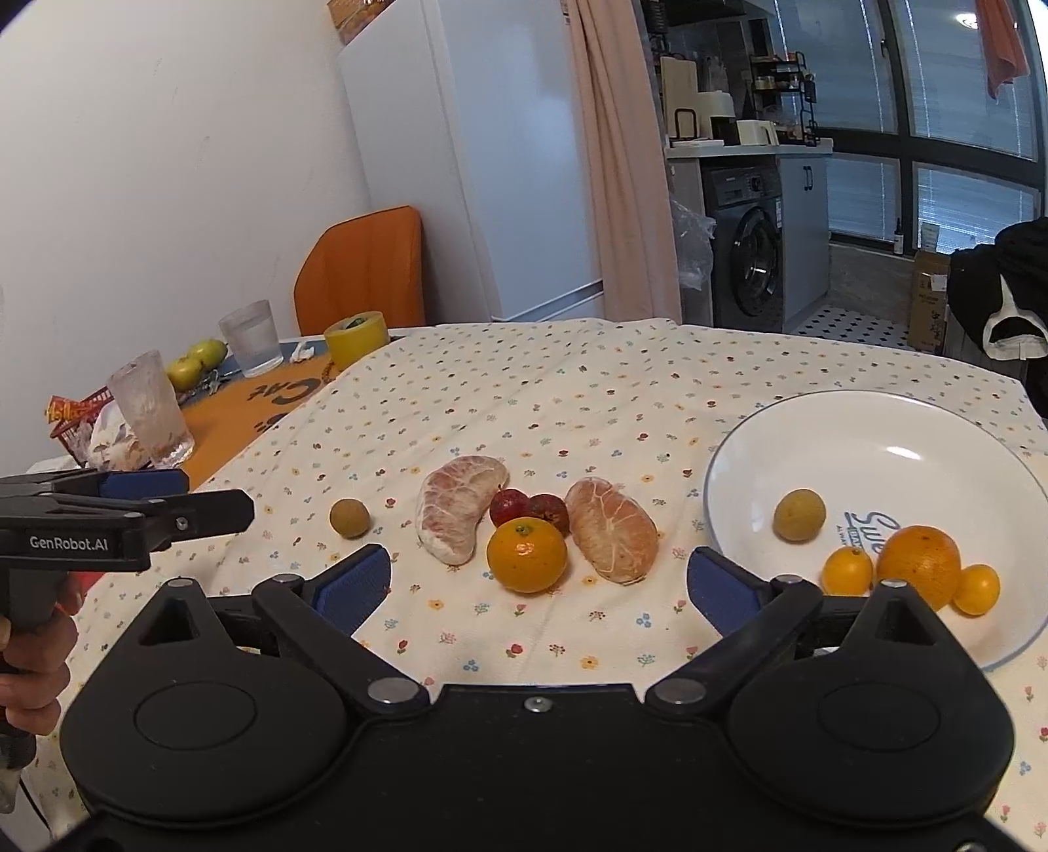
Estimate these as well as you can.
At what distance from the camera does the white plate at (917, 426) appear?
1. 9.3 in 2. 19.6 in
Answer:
1.
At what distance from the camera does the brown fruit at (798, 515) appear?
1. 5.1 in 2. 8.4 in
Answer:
2.
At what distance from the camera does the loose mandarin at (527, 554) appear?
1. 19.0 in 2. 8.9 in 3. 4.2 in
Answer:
2.
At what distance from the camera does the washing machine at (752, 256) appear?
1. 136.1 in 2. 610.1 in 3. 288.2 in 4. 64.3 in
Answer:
4.
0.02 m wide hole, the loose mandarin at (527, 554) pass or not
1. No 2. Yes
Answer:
1.
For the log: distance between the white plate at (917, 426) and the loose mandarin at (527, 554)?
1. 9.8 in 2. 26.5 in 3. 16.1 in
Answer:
1.
